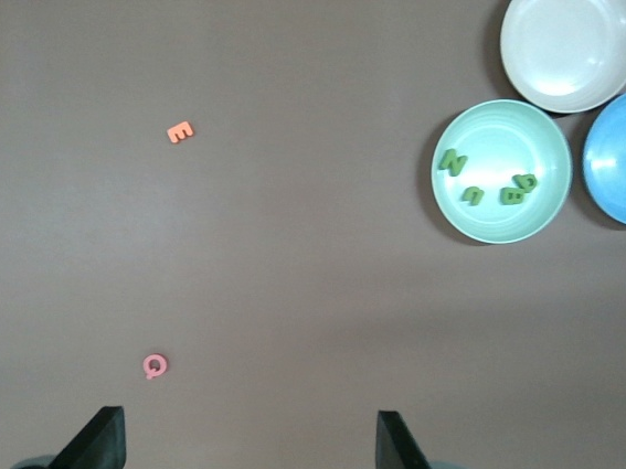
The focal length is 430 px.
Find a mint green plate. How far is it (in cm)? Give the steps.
Position in the image: (507, 138)
Opposite edges: (501, 99), (501, 243)
Size in the image = 243 − 99 = 144 px
True size ≈ 19.9 cm
Depth = focal length × true size ÷ size in the image = 430 × 19.9 ÷ 144 = 59.4 cm
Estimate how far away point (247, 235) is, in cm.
61.4
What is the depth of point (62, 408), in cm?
62.5
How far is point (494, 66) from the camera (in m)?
0.61
